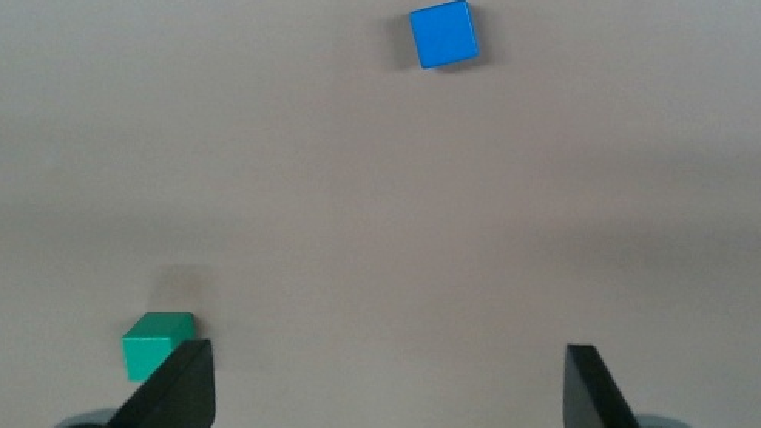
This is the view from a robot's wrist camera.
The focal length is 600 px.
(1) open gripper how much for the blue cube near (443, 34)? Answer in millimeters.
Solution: 50
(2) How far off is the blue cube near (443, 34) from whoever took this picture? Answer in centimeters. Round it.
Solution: 51
